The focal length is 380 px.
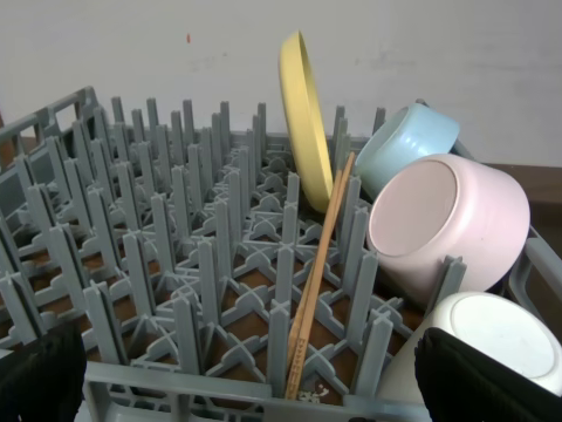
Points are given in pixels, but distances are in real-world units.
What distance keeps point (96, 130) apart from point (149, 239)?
0.31 metres

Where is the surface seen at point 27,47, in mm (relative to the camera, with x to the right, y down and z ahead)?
(-396, -256, 561)

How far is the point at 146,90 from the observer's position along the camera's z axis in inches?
22.96

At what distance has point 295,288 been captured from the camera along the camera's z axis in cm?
32.4

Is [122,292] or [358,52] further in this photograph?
[358,52]

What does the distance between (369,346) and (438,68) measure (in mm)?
461

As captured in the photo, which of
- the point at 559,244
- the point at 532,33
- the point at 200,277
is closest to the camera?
the point at 200,277

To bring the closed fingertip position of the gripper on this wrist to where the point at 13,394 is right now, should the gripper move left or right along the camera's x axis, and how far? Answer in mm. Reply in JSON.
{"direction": "left", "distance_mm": 40}

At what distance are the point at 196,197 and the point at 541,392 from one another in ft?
1.25

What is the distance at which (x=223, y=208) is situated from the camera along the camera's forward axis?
0.977ft

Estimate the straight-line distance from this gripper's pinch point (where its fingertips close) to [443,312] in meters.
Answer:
0.13

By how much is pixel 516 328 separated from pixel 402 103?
0.44m

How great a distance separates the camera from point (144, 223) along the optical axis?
1.310 feet

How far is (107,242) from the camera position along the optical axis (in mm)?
320

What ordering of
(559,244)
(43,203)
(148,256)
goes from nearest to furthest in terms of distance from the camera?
(43,203) → (148,256) → (559,244)

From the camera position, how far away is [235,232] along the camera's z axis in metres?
0.38

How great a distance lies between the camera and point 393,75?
1.804ft

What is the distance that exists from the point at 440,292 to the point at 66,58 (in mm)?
611

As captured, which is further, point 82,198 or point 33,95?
point 33,95

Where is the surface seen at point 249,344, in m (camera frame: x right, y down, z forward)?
(-0.022, 0.094, 0.267)

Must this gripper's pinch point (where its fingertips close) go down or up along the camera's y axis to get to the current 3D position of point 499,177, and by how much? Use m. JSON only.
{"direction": "up", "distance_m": 0.057}

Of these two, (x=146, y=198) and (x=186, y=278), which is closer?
(x=186, y=278)

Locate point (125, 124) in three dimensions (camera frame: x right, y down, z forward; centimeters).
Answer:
(-25.4, -14.0, 60.1)

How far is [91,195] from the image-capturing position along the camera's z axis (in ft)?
0.97

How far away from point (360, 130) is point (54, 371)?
0.56 metres

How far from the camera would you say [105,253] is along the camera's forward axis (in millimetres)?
326

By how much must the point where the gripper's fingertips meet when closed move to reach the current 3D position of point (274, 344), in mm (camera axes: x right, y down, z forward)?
(4, 39, 114)
